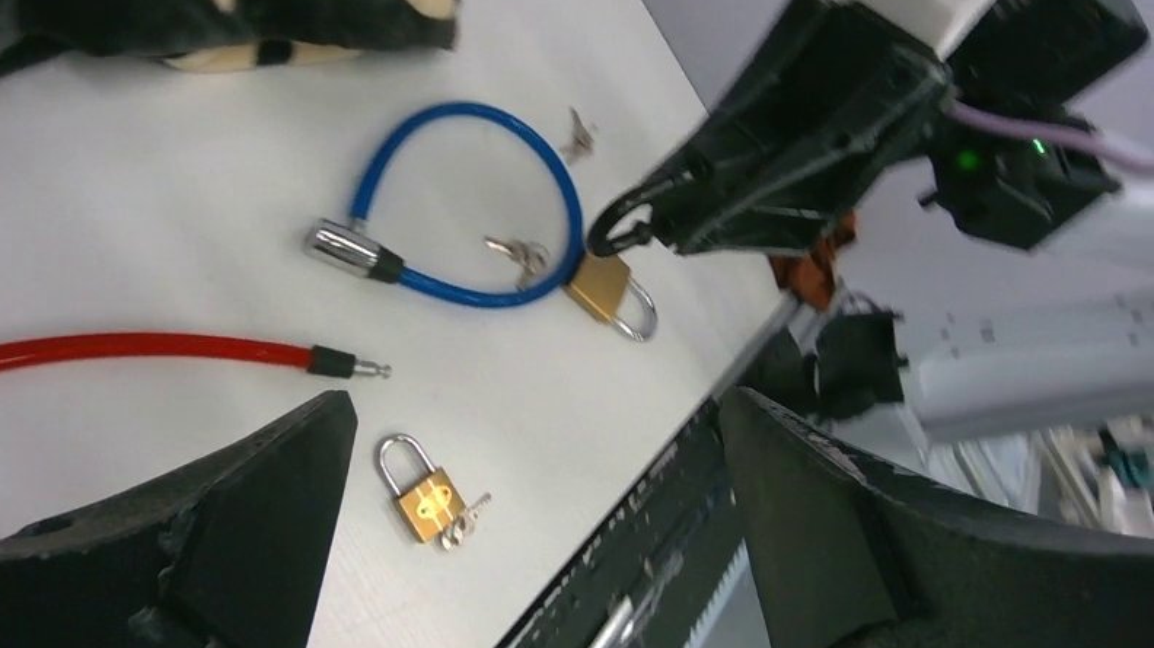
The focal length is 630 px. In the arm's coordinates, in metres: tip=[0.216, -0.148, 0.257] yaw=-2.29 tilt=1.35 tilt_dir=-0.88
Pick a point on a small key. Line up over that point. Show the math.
Small key: pixel (461, 527)
Where the gripper would land: (261, 504)
Gap right in the image ≈ 0.123 m
Gap up in the image ≈ -0.005 m
Image right, in the arm's axes = (cos(yaw), sin(yaw)) = (cos(-2.29), sin(-2.29)) = (-0.659, -0.752)
Image up, in the arm's axes = (-sin(yaw), cos(yaw)) = (0.752, -0.659)
Move = gap right × image right + gap up × image up = 0.123 × (-0.659, -0.752) + (-0.005) × (0.752, -0.659) = (-0.085, -0.089) m
Target = tip + move = (0.216, -0.148) + (-0.085, -0.089) = (0.131, -0.237) m
Length of the move = √((-0.085)² + (-0.089)²) = 0.123 m
Lined up already (within 0.02 m)? 0.123 ≥ 0.02, so no
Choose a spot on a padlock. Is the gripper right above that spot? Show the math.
Padlock: pixel (430, 503)
Where the gripper would land: (261, 504)
Gap right in the image ≈ 0.096 m
Gap up in the image ≈ 0.007 m
Image right, in the arm's axes = (cos(yaw), sin(yaw)) = (cos(-2.29), sin(-2.29)) = (-0.659, -0.752)
Image up, in the arm's axes = (-sin(yaw), cos(yaw)) = (0.752, -0.659)
Move = gap right × image right + gap up × image up = 0.096 × (-0.659, -0.752) + 0.007 × (0.752, -0.659) = (-0.058, -0.077) m
Target = tip + move = (0.216, -0.148) + (-0.058, -0.077) = (0.158, -0.225) m
Length of the move = √((-0.058)² + (-0.077)²) = 0.096 m
Lined up (within 0.02 m)? 0.096 ≥ 0.02, so no
